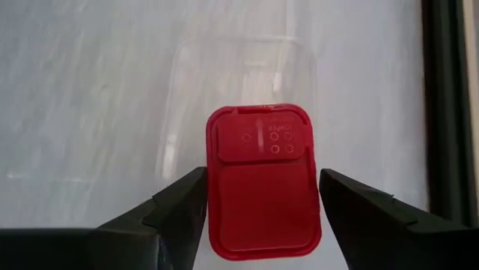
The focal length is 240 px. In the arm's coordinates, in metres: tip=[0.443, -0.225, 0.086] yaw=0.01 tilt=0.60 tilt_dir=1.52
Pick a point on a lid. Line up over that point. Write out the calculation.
Lid: at (224, 187)
Spot straight below the gripper: (266, 177)
Gap right in the image ≈ -0.019 m
Gap up in the image ≈ -0.004 m
Image right, in the arm's axes = (cos(yaw), sin(yaw)) = (cos(0.01), sin(0.01)) = (1.000, 0.010)
Image up, in the arm's axes = (-sin(yaw), cos(yaw)) = (-0.010, 1.000)
Move = gap right × image right + gap up × image up = -0.019 × (1.000, 0.010) + (-0.004) × (-0.010, 1.000) = (-0.019, -0.004) m
Target = tip + move = (0.443, -0.225) + (-0.019, -0.004) = (0.424, -0.229) m
Distance to move = √((-0.019)² + (-0.004)²) = 0.019 m
Lined up before moving (within 0.02 m)? 0.019 < 0.02, so yes
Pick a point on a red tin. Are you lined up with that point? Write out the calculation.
Red tin: at (263, 180)
Spot straight below the gripper: (266, 177)
Gap right in the image ≈ -0.002 m
Gap up in the image ≈ -0.001 m
Image right, in the arm's axes = (cos(yaw), sin(yaw)) = (cos(0.01), sin(0.01)) = (1.000, 0.010)
Image up, in the arm's axes = (-sin(yaw), cos(yaw)) = (-0.010, 1.000)
Move = gap right × image right + gap up × image up = -0.002 × (1.000, 0.010) + (-0.001) × (-0.010, 1.000) = (-0.002, -0.001) m
Target = tip + move = (0.443, -0.225) + (-0.002, -0.001) = (0.441, -0.226) m
Distance to move = √((-0.002)² + (-0.001)²) = 0.002 m
Lined up (within 0.02 m)? 0.002 < 0.02, so yes
